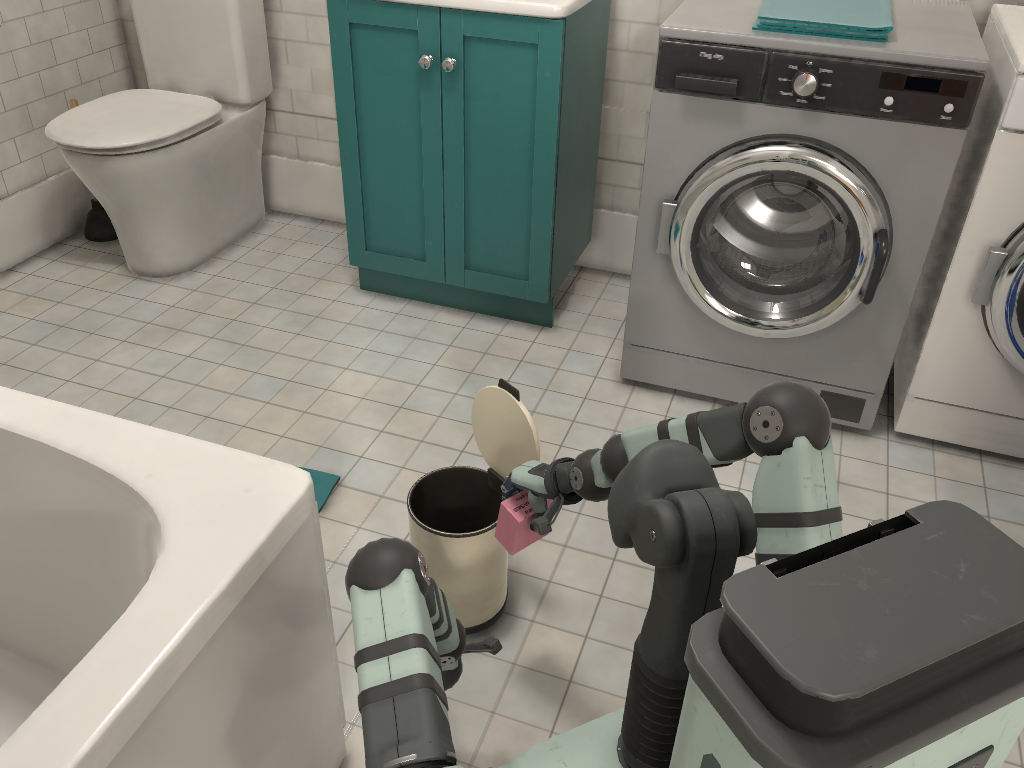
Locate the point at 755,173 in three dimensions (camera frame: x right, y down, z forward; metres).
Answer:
(0.493, -0.426, 1.783)

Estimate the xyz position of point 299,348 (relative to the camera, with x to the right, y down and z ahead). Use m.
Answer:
(-0.555, -0.093, 2.303)

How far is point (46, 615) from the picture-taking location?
4.196 feet

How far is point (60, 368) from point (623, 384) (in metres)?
1.405

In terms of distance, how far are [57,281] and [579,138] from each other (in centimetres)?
156.4

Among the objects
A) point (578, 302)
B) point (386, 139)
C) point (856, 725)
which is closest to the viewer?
point (856, 725)

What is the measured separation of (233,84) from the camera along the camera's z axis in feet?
8.491

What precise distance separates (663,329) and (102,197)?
5.139ft

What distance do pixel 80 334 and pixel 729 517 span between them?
7.077 feet

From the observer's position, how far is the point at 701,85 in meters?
1.732

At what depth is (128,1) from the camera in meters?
2.782

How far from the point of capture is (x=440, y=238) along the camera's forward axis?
7.643 ft

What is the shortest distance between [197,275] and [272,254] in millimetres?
241

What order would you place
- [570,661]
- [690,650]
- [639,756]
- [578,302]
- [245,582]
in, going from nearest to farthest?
[690,650] < [639,756] < [245,582] < [570,661] < [578,302]

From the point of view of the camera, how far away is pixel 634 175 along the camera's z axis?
2.520 meters

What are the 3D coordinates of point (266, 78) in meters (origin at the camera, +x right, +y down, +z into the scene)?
(-0.744, -0.926, 2.670)

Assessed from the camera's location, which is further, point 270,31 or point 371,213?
point 270,31

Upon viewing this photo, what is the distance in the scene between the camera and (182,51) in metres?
2.586

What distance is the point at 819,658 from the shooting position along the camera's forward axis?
1.424 ft

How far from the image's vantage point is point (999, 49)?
1795mm

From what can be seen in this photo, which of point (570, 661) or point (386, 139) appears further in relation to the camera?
point (386, 139)

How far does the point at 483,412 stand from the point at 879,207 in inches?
35.42

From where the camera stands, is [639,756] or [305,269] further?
[305,269]
